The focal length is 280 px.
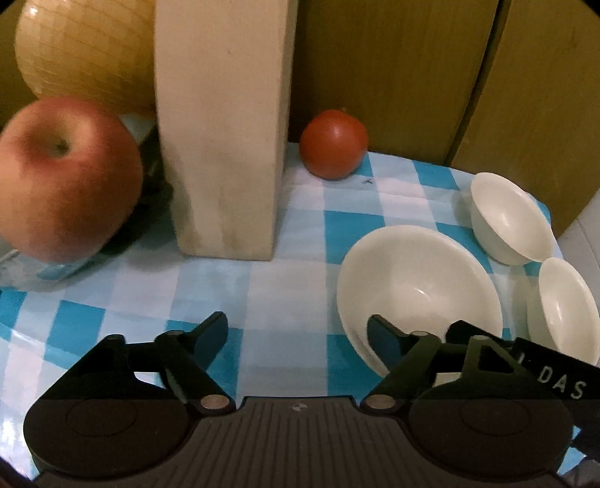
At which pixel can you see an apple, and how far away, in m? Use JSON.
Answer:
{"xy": [67, 180], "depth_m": 0.074}

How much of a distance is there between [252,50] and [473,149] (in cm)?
29.9

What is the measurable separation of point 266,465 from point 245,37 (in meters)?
0.159

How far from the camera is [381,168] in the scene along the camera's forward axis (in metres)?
0.289

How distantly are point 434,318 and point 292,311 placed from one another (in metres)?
0.107

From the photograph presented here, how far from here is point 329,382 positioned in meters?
0.162

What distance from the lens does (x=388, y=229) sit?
181 millimetres

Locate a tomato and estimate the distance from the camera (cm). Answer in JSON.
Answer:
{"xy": [333, 149], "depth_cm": 23.7}

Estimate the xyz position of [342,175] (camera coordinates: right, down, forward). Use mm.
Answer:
(43, -76, 261)

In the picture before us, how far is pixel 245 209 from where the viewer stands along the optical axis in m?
0.176

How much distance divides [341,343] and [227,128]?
5.88 inches

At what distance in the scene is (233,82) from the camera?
12.1cm

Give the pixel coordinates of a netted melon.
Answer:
(86,56)

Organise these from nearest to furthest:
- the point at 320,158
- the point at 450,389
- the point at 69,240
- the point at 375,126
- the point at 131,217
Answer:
the point at 450,389
the point at 69,240
the point at 131,217
the point at 320,158
the point at 375,126

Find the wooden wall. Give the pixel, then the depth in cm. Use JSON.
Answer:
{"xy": [393, 74], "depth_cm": 22.9}

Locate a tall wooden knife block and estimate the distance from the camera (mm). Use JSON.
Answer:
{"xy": [225, 149], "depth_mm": 147}

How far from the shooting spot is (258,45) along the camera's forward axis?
0.108 m

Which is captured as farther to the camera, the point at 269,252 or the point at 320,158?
the point at 320,158

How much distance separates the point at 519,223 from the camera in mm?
237

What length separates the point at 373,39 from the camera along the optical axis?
0.201m

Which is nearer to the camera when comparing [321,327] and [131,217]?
[131,217]

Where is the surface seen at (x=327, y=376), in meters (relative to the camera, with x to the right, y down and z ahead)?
(0.019, 0.077, 0.164)
